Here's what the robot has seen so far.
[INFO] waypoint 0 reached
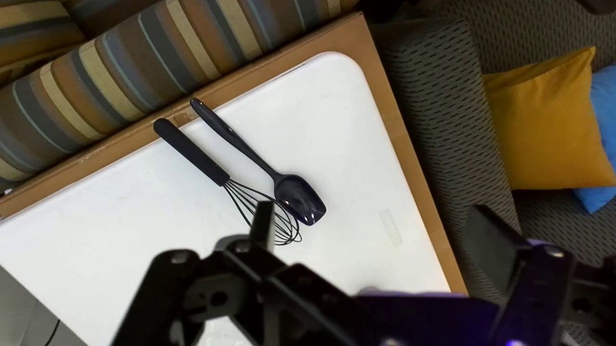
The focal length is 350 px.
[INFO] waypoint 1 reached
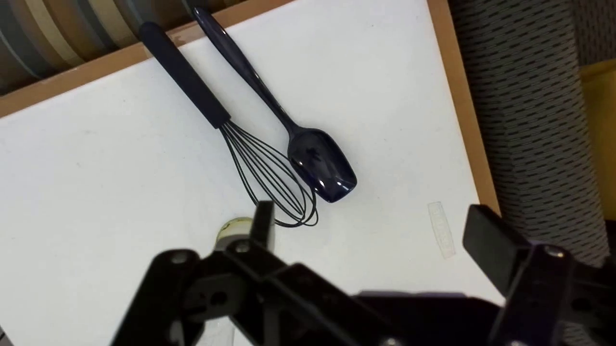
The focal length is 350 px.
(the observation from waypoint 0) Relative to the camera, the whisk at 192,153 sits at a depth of 19.3 in.
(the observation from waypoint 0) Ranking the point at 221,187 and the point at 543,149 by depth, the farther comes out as the point at 543,149.
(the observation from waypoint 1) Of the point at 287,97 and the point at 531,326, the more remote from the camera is the point at 287,97.
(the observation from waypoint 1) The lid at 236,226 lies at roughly 16.4 in from the camera.
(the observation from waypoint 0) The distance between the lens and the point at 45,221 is 20.4 in.
